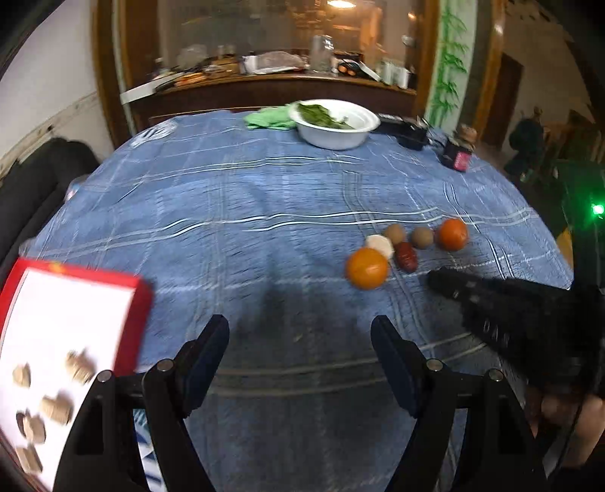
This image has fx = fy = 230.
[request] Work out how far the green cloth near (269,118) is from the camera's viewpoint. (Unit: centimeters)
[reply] 40.6 cm
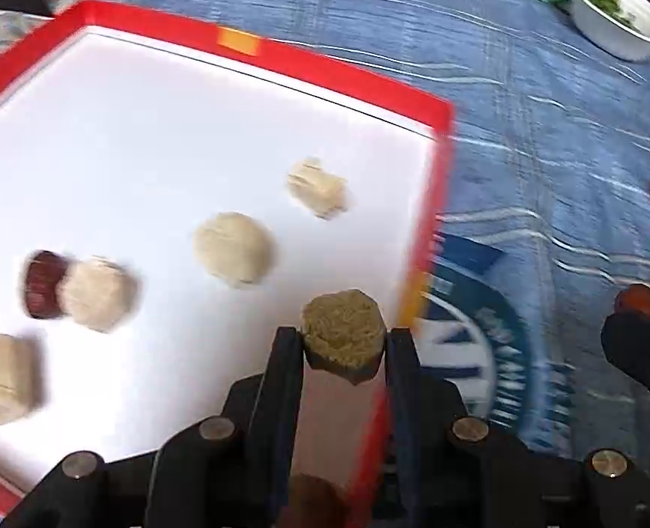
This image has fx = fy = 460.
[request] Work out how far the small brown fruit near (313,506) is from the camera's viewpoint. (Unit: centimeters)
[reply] 12.6 cm
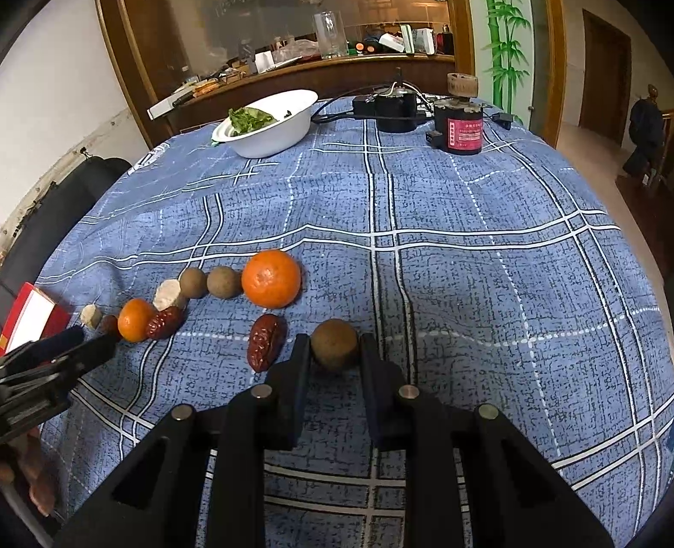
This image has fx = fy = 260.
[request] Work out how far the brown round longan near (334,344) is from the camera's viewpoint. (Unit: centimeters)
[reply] 10.7 cm
